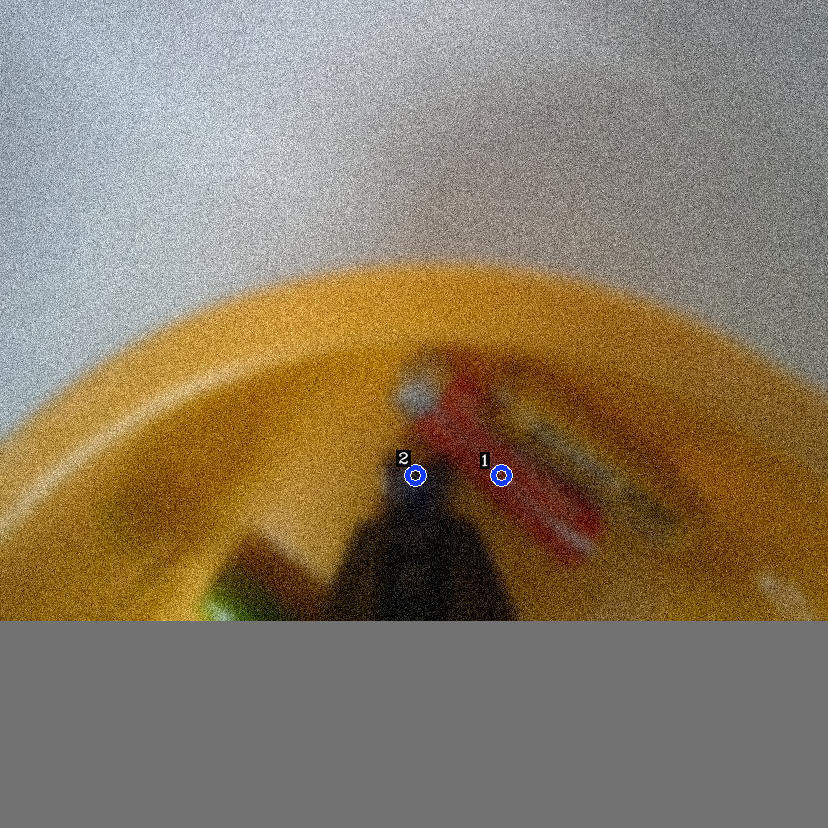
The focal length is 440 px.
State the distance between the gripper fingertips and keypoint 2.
24mm

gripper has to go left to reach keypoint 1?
No

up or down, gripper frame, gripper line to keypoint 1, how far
22mm up

